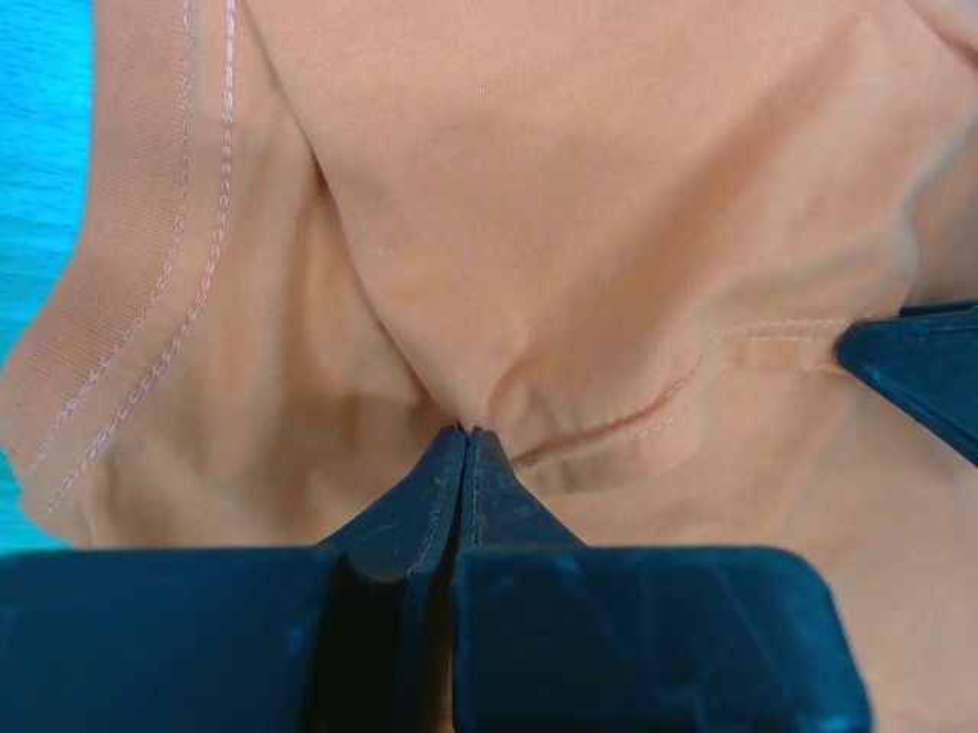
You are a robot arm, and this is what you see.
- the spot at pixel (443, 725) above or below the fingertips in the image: below
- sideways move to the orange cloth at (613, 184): right by 3.5 centimeters
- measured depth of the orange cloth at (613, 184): 14.1 centimeters
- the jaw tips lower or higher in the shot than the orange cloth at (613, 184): lower
